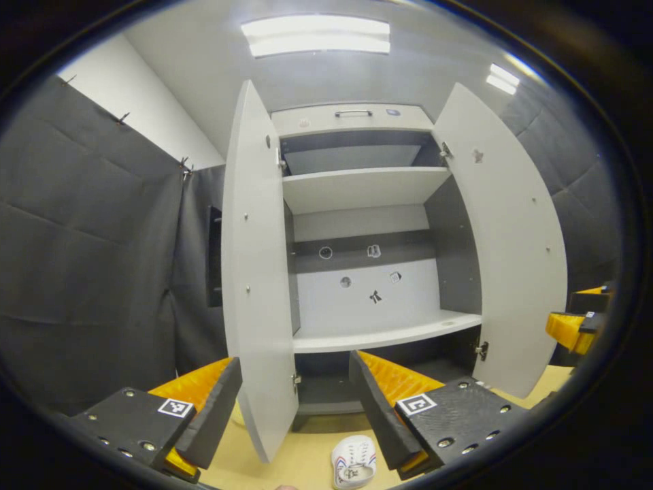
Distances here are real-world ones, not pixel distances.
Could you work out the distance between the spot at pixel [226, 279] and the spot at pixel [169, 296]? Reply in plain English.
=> Looks like 110.3 cm.
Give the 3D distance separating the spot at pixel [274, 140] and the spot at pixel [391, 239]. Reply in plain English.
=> approx 53.1 cm
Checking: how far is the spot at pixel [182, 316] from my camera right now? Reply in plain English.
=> Looks like 94.6 cm.
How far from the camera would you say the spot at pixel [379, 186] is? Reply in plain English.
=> Depth: 63.0 cm.
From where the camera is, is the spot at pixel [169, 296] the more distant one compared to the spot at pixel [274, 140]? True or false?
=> true
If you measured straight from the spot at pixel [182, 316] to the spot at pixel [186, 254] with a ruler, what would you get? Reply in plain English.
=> Somewhere around 40.9 cm.
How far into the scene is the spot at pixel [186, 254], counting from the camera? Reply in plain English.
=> Somewhere near 104.6 cm.
